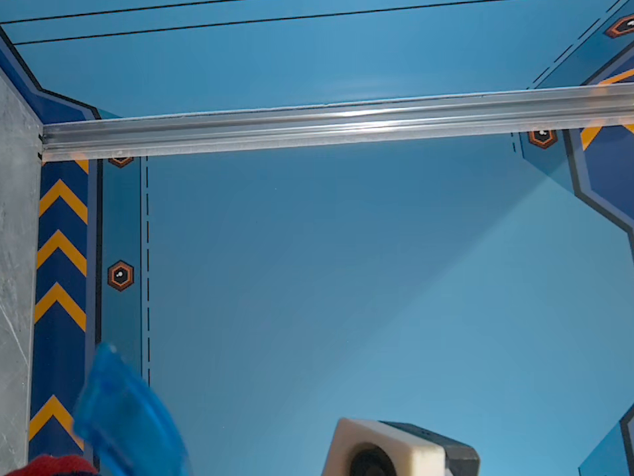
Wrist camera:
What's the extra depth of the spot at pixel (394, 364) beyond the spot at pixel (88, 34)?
18.6 centimetres.

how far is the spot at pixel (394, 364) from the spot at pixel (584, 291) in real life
29.7 centimetres.

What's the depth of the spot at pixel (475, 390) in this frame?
71.8 centimetres.

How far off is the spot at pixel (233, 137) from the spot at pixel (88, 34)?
27.2 centimetres.

